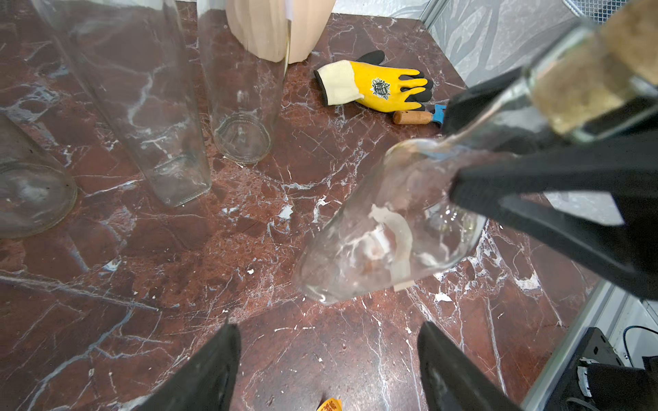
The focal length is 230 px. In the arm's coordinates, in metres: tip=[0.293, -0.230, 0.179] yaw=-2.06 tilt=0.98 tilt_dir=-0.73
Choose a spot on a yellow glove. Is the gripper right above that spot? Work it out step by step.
Yellow glove: at (360, 82)
Going straight down, the gripper lands at: (272, 331)
Gap right in the picture: about 0.109 m
Gap up in the picture: about 0.368 m
Picture right, in the arm's axes = (cos(yaw), sin(yaw)) = (cos(-2.06), sin(-2.06)) = (-0.470, -0.883)
Picture up, in the arm's axes = (-sin(yaw), cos(yaw)) = (0.883, -0.470)
Move = gap right * picture right + gap up * picture up = 0.109 * (-0.470, -0.883) + 0.368 * (0.883, -0.470) = (0.274, -0.269) m
Goal = tip + move = (0.293, -0.230) + (0.274, -0.269) = (0.567, -0.499) m
Length of the move = sqrt(0.274^2 + (-0.269)^2) = 0.384 m
Lined up (within 0.02 m)? 0.384 >= 0.02, so no
